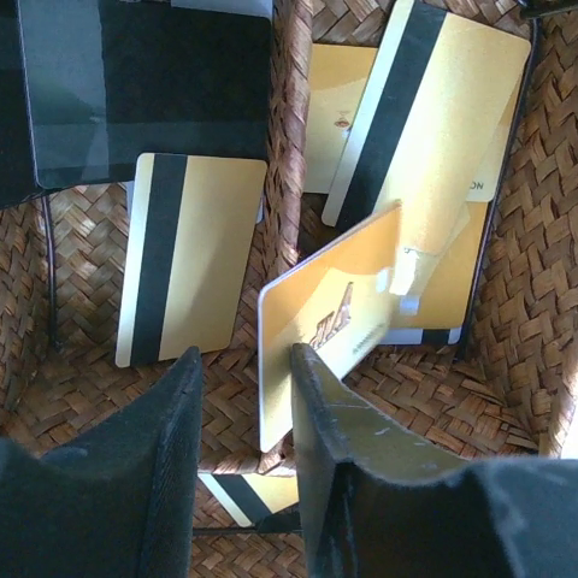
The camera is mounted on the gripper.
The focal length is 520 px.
**I need to line up with the gold credit card seen at (189, 237). How far sideways, in cm?**
2.3 cm left.

**How far forward must the end effector still travel before its fingertips draw level with the gold credit card seen at (189, 237), in cm?**
6.0 cm.

